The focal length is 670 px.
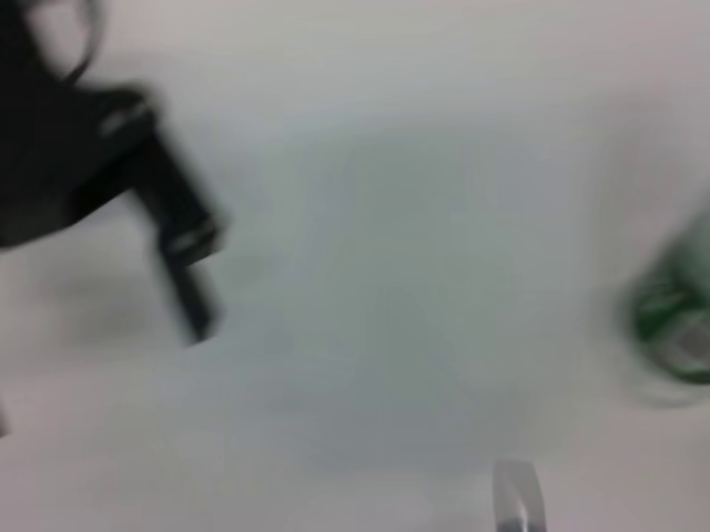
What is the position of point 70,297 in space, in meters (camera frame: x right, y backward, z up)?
(-0.133, -0.308, -0.014)

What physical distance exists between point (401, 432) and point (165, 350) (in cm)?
10.9

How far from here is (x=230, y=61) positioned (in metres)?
0.382

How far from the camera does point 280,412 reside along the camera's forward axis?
28.8 cm

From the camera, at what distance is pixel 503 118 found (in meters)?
0.374

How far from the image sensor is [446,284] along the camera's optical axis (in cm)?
32.3

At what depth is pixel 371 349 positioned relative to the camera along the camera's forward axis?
304mm

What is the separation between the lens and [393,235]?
33.4 cm

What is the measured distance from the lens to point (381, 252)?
1.079 feet

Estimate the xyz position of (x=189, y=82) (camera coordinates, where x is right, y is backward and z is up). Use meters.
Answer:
(-0.096, -0.373, 0.102)

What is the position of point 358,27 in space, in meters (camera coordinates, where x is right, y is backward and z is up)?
(-0.002, -0.401, 0.143)

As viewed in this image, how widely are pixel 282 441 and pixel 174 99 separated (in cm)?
19.7

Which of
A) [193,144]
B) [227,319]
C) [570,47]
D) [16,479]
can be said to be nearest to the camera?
[16,479]

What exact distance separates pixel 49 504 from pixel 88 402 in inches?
1.64

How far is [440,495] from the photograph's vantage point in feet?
0.906

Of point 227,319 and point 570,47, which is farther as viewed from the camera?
point 570,47

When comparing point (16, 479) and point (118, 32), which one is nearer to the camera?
point (16, 479)

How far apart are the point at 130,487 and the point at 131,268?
0.328 ft

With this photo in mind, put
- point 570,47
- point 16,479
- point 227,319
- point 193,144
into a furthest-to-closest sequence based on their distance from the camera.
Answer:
point 570,47 → point 193,144 → point 227,319 → point 16,479

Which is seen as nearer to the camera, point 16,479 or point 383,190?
point 16,479

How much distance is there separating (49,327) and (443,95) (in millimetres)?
235

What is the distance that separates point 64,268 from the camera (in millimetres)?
314

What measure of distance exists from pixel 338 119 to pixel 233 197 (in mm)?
75
